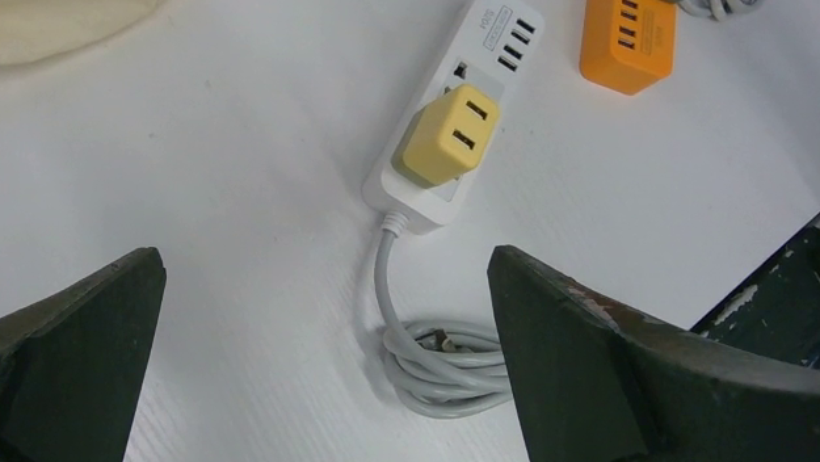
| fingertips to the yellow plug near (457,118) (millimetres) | 141 |
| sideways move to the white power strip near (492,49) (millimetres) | right: 98 |
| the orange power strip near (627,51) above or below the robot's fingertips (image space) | above |
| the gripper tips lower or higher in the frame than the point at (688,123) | lower |
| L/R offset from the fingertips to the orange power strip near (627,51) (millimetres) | right: 193 |
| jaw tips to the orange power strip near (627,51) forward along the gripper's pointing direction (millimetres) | 215 |
